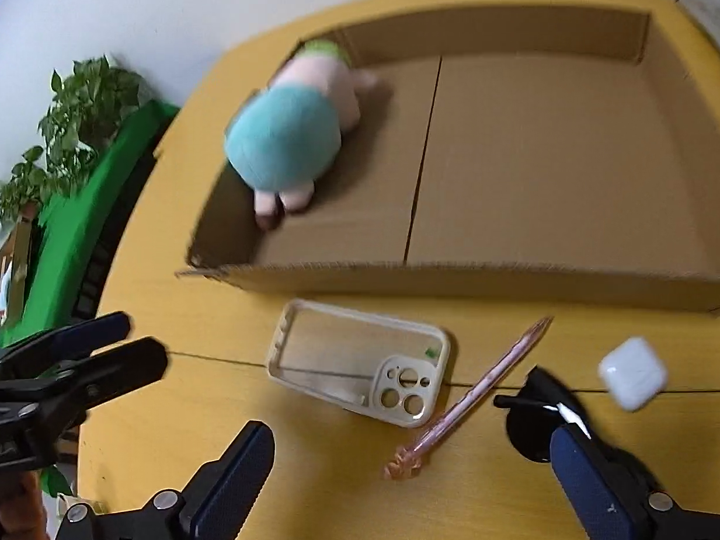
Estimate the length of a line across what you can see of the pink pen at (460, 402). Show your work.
Real size ≈ 15.0 cm
Edge pixels: (390, 478), (536, 322)
Size in pixels = √((536 − 390)² + (478 − 322)²) = 214 px
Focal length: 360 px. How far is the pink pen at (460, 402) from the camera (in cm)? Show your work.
Distance from the camera = focal length × real size / size in pixels = 360 × 15.0 / 214 = 25.2 cm
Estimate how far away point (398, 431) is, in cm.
25.1
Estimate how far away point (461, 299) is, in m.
0.267
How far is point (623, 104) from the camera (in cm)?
28.3
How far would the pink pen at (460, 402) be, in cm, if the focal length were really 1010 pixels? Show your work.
Distance from the camera = focal length × real size / size in pixels = 1010 × 15.0 / 214 = 70.8 cm
